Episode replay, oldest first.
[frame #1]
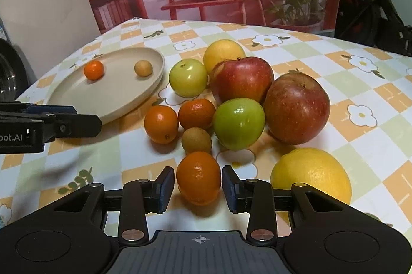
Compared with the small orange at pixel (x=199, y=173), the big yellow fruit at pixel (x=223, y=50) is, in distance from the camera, farther.
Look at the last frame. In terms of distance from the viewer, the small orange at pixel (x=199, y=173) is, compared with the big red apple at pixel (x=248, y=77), closer.
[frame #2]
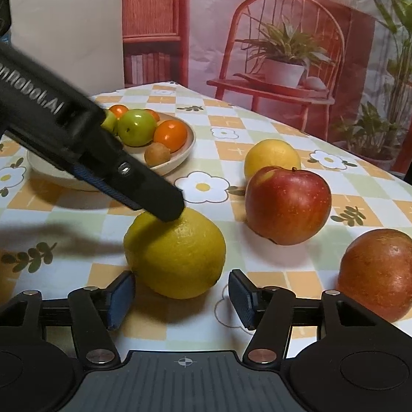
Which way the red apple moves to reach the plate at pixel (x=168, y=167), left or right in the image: left.
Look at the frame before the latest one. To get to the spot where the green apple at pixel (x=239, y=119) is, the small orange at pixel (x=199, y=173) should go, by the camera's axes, 3.4cm right, 3.3cm up and 4.7cm forward.
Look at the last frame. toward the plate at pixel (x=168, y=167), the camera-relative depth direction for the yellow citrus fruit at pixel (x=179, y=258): farther
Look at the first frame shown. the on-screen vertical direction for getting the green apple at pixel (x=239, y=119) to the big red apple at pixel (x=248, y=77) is up
